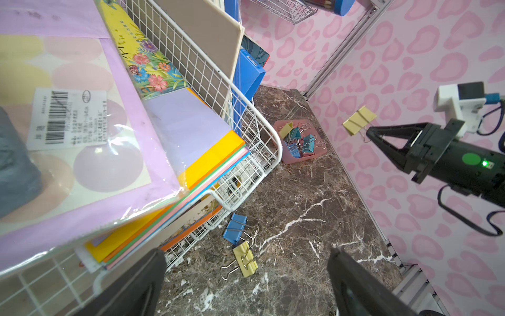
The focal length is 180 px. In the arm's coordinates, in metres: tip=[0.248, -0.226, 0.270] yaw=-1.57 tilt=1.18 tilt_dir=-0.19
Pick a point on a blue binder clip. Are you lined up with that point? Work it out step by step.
Blue binder clip: pixel (232, 235)
Going straight down, the gripper lands at: (177, 289)
Error right in the image ≈ 0.081 m
Error up in the image ≈ 0.083 m
Image right, in the arm's axes = (cos(yaw), sin(yaw)) = (cos(-1.57), sin(-1.57)) = (0.001, -1.000)
Image up, in the arm's axes = (-sin(yaw), cos(yaw)) = (1.000, 0.001)
Move = error right × image right + error up × image up = 0.081 × (0.001, -1.000) + 0.083 × (1.000, 0.001) = (0.083, -0.081) m
Target = tip + move = (0.248, -0.226) + (0.083, -0.081) = (0.331, -0.307) m
Distance to move = √(0.083² + (-0.081)²) = 0.116 m
Lined up (within 0.02 m)? 0.116 ≥ 0.02, so no
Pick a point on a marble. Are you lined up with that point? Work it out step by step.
Marble: pixel (304, 208)
Going straight down, the gripper lands at: (177, 289)
Error right in the image ≈ 0.285 m
Error up in the image ≈ 0.172 m
Image right, in the arm's axes = (cos(yaw), sin(yaw)) = (cos(-1.57), sin(-1.57)) = (0.001, -1.000)
Image up, in the arm's axes = (-sin(yaw), cos(yaw)) = (1.000, 0.001)
Move = error right × image right + error up × image up = 0.285 × (0.001, -1.000) + 0.172 × (1.000, 0.001) = (0.172, -0.285) m
Target = tip + move = (0.248, -0.226) + (0.172, -0.285) = (0.420, -0.511) m
Distance to move = √(0.172² + (-0.285)²) = 0.333 m
Lined up (within 0.02 m)? 0.333 ≥ 0.02, so no
